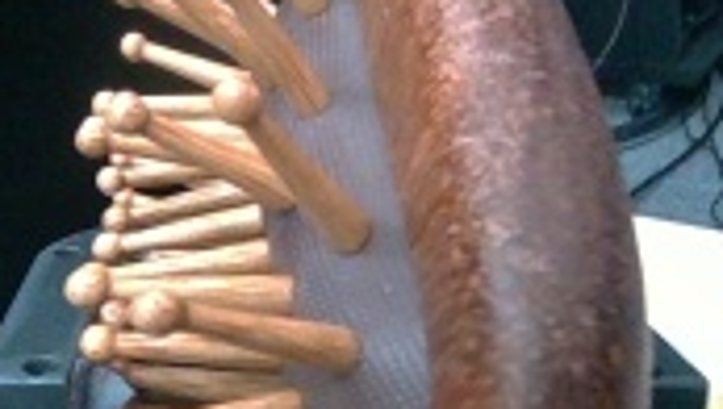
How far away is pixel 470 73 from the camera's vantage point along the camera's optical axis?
6.6 centimetres

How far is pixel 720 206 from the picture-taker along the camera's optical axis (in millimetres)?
1509

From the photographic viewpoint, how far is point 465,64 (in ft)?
0.218

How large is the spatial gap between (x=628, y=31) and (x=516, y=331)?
5.381 feet

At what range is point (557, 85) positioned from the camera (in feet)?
0.216

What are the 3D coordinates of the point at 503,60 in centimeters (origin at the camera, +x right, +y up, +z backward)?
(0.9, 1.0, -6.6)

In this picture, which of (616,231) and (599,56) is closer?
(616,231)

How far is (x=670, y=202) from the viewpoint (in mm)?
1550

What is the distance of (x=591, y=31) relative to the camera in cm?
161.7

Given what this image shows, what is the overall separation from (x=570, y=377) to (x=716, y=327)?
444 mm

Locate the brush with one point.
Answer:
(386, 340)

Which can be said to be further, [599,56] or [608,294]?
[599,56]

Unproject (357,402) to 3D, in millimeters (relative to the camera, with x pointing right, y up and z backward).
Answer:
(-1, -18, -82)

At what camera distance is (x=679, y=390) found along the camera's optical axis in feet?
0.270

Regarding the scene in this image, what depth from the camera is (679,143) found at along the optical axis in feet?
5.464

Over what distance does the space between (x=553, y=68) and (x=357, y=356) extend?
0.032 m
